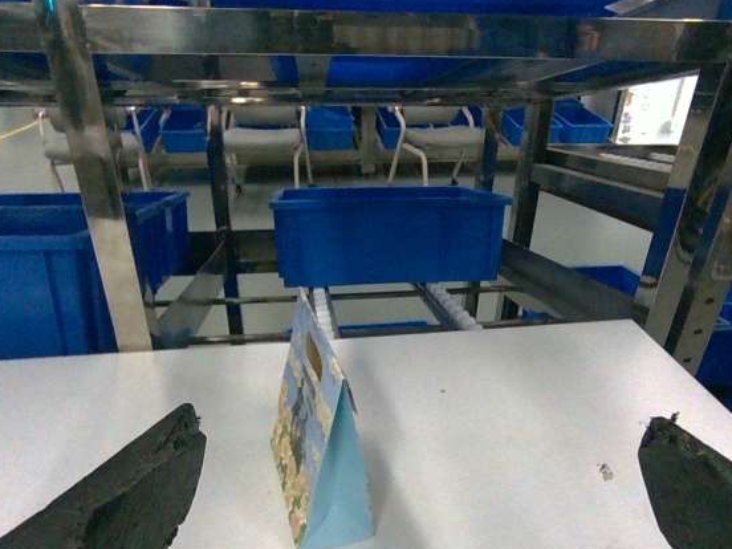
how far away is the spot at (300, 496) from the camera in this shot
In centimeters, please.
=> Somewhere near 38 cm.
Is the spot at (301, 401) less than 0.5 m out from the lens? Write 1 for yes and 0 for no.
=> 1
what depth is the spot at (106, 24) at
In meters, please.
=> I'd estimate 0.47 m.
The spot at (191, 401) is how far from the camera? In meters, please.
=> It's about 0.53 m away.
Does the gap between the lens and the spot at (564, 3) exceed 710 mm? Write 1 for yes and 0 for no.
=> 0
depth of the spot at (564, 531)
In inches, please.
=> Looks like 15 in.
